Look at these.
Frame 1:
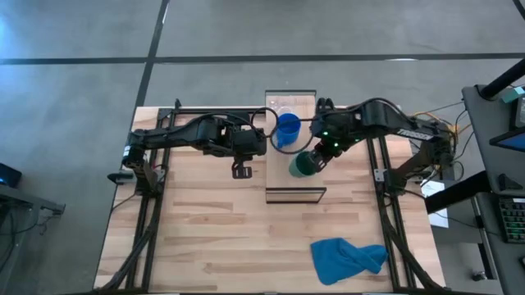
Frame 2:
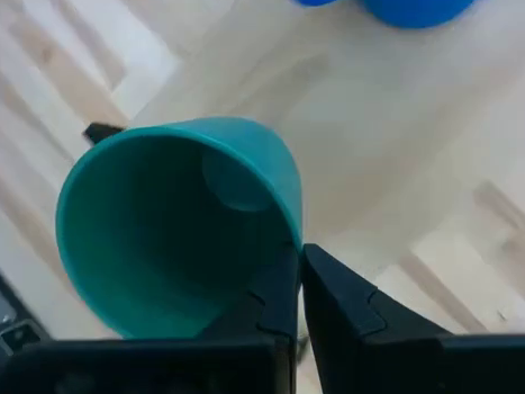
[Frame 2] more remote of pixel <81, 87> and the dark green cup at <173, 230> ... pixel <81, 87>
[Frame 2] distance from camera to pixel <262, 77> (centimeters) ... 24.9
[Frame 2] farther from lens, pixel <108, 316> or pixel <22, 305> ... pixel <22, 305>
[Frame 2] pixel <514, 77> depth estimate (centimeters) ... 21.0
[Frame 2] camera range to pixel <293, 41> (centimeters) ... 24.3
